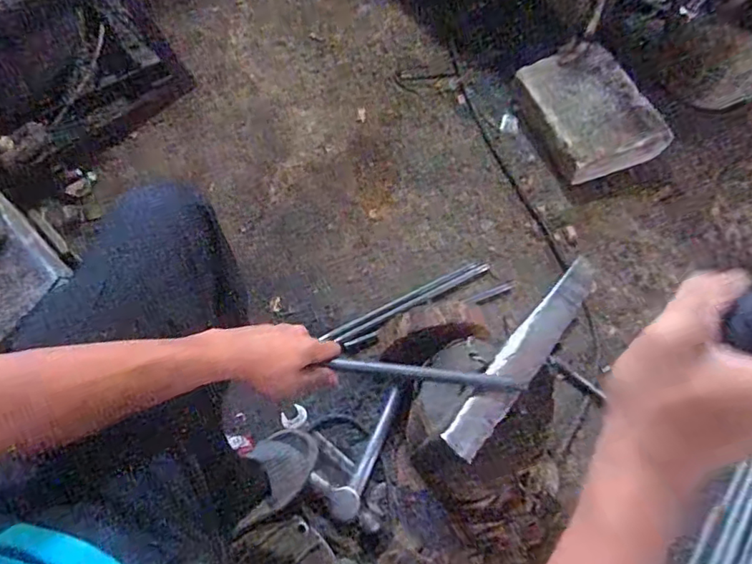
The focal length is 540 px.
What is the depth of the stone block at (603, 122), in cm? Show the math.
Edge pixels: (549, 56), (627, 169)
Actual size ≈ 28.7 cm
Size in the image = √((627 - 549)² + (169 - 56)²) = 137 px
Distance from the camera = focal length × actual size / size in the image = 540 × 28.7 / 137 = 113.1 cm
